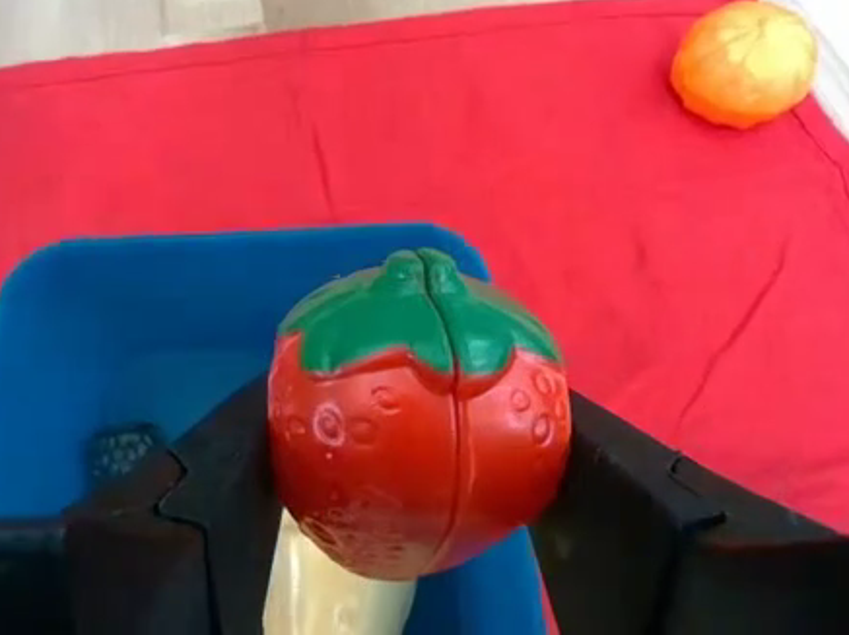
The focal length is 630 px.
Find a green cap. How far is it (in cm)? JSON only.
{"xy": [389, 325], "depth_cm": 8.0}
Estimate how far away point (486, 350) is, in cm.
7.7
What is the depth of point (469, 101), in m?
0.273
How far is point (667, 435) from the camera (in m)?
0.208
